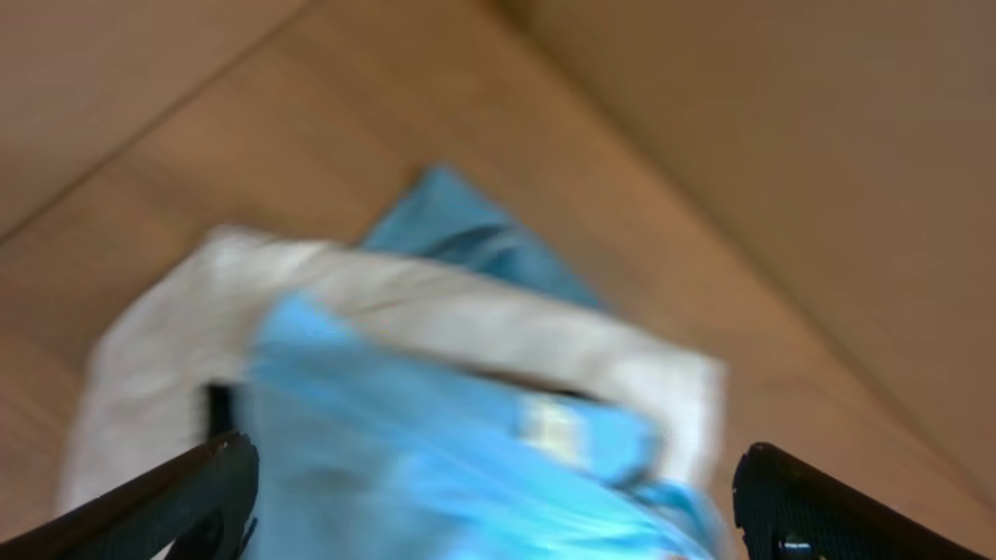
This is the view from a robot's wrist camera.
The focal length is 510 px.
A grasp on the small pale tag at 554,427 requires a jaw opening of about 2.0 centimetres.
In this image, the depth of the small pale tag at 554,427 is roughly 21.8 centimetres.
